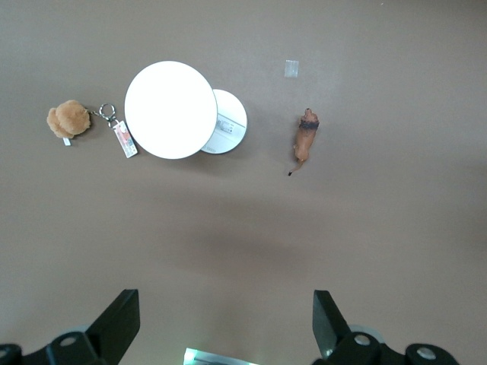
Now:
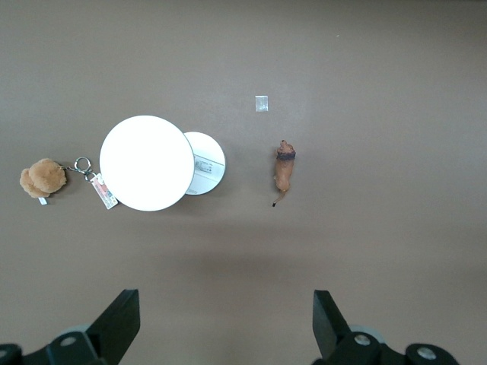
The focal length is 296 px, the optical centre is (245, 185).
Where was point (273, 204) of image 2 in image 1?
[289, 174]
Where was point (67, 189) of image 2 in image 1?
[90, 133]
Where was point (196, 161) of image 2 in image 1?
[218, 120]
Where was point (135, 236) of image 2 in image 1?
[150, 187]
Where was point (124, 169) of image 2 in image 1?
[147, 114]
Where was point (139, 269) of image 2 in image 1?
[151, 219]
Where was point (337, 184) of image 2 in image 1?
[356, 161]
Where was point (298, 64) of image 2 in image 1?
[335, 30]
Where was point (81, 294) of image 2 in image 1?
[95, 235]
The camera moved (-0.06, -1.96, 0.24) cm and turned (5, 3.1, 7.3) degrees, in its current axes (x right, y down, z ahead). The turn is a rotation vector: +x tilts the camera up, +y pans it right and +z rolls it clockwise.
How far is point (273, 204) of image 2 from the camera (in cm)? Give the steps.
In image 1: (289, 174)
Lens distortion: small
With the camera's turn undone = (289, 174) rotated by (-5, -3.1, -7.3) degrees = (273, 195)
Parallax in y = 195 - 204 = -9 px, too small to triangulate
Depth ≈ 59.2 cm
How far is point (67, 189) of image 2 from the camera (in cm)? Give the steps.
In image 1: (90, 133)
Lens distortion: small
With the camera's turn undone = (90, 133) rotated by (-5, -3.1, -7.3) degrees = (67, 180)
Parallax in y = 180 - 189 = -9 px, too small to triangulate
Depth ≈ 58.5 cm
